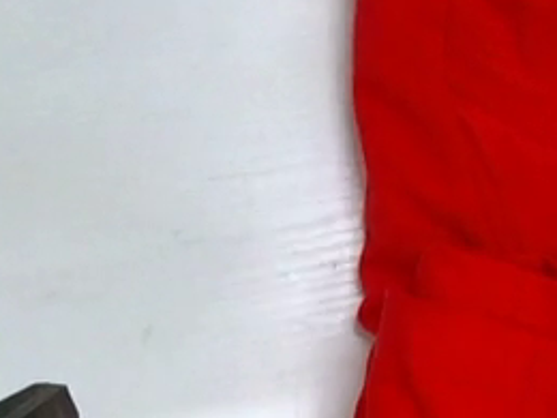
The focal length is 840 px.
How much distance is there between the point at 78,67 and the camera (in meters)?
0.298

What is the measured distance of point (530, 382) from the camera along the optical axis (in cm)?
24.2

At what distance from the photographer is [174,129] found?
0.953 ft

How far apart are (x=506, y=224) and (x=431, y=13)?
0.075 meters

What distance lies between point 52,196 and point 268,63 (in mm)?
85

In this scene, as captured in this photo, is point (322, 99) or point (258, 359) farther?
point (322, 99)

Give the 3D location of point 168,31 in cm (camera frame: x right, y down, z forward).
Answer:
(-3.7, -6.0, 30.0)

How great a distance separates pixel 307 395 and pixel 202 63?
11.8 centimetres

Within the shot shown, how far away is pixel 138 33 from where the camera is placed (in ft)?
0.985

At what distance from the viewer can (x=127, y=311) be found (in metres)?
0.275

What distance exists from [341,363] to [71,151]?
0.115 m

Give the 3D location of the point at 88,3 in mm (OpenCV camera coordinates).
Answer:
(-64, -70, 304)

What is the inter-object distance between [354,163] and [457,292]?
0.062 metres

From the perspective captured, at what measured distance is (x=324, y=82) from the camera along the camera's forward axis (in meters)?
0.292

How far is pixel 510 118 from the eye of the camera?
0.274 metres

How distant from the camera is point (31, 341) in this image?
27.5cm

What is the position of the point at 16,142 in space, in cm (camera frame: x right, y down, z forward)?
(-8.7, -2.1, 29.3)

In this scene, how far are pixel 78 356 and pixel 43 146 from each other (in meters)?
0.072

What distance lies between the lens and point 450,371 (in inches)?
9.39

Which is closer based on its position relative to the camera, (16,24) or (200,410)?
(200,410)

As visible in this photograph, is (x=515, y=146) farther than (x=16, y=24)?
No
